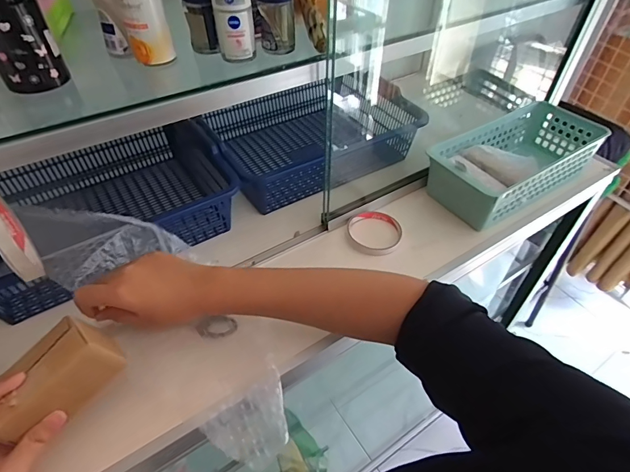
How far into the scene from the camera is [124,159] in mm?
686

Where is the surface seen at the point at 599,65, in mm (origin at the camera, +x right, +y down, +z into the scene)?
(1031, -617, 1403)

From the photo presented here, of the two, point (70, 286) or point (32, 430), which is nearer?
point (32, 430)

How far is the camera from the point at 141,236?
18.52 inches

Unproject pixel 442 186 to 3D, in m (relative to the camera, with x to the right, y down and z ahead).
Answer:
(0.197, -0.076, 0.604)

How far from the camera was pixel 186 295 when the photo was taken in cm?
39.3

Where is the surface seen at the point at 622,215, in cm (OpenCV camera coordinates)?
(124.9, -8.0, 155.8)

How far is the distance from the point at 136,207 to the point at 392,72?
805mm

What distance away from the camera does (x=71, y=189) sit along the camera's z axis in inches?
26.07

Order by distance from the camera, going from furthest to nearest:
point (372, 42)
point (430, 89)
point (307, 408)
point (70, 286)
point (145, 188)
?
point (307, 408) → point (372, 42) → point (430, 89) → point (145, 188) → point (70, 286)

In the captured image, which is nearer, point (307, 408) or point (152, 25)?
point (152, 25)

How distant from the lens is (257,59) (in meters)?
0.430

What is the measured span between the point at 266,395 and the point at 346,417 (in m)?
1.109

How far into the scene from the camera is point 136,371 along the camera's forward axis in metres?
0.421

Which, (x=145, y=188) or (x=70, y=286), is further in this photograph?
(x=145, y=188)

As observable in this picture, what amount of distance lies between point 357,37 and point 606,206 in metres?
1.193

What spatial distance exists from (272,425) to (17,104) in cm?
38.9

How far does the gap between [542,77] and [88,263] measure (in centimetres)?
167.5

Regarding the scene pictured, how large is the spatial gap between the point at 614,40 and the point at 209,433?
170.2cm

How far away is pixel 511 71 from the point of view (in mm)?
1693

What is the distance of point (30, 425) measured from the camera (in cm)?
33.6

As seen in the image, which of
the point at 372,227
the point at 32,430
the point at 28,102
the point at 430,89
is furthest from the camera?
the point at 430,89

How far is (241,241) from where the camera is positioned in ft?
1.945
